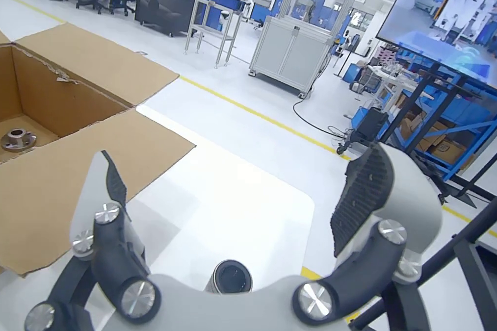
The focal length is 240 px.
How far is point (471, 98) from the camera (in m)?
2.172
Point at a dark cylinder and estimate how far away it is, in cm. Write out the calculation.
Position in the image: (230, 276)
Opposite edges: (210, 276), (251, 276)
Size in the image = 251 - 210 = 41 px
Actual size: about 5.1 cm
Distance from the camera = focal length * actual size / size in the image = 240 * 5.1 / 41 = 29.9 cm
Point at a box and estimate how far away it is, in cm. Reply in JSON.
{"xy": [6, 203], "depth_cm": 19.1}
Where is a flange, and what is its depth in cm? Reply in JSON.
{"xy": [18, 140], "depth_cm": 41.0}
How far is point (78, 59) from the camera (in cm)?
41.6
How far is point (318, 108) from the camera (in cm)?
321.0
